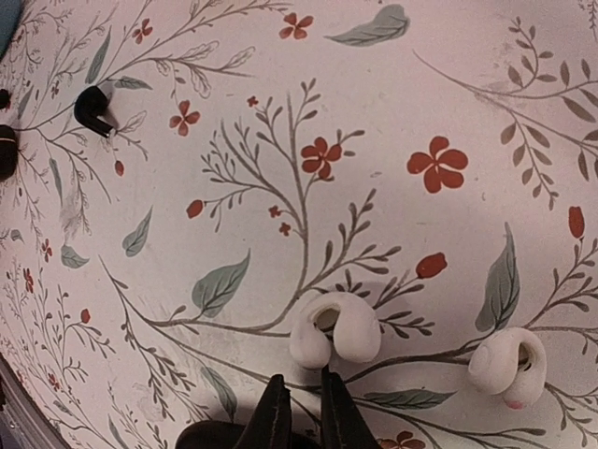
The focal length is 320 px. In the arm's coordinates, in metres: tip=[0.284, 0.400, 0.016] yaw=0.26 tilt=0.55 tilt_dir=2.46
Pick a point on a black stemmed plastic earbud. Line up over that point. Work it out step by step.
Black stemmed plastic earbud: pixel (92, 102)
Spot straight below the gripper: (304, 385)
Error right in the picture: about -0.103 m
Error up in the picture: about 0.112 m
Picture right, in the arm's axes = (cos(yaw), sin(yaw)) = (cos(0.26), sin(0.26)) = (0.966, 0.257)
Picture up, in the arm's axes = (-sin(yaw), cos(yaw)) = (-0.257, 0.966)
Move = error right * picture right + error up * picture up = -0.103 * (0.966, 0.257) + 0.112 * (-0.257, 0.966) = (-0.128, 0.082) m
Goal = tip + move = (0.284, 0.400) + (-0.128, 0.082) = (0.156, 0.482) m
Distance to move = sqrt((-0.128)^2 + 0.082^2) = 0.152 m
Lined up before the move (within 0.02 m)? 0.152 >= 0.02, so no
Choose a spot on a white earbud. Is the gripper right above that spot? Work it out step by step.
White earbud: pixel (356, 334)
Spot straight below the gripper: (304, 385)
Error right in the picture: about 0.017 m
Error up in the picture: about 0.022 m
Picture right, in the arm's axes = (cos(yaw), sin(yaw)) = (cos(0.26), sin(0.26)) = (0.966, 0.257)
Picture up, in the arm's axes = (-sin(yaw), cos(yaw)) = (-0.257, 0.966)
Move = error right * picture right + error up * picture up = 0.017 * (0.966, 0.257) + 0.022 * (-0.257, 0.966) = (0.011, 0.026) m
Goal = tip + move = (0.284, 0.400) + (0.011, 0.026) = (0.295, 0.426) m
Distance to move = sqrt(0.011^2 + 0.026^2) = 0.028 m
Lined up (within 0.02 m)? 0.028 >= 0.02, so no
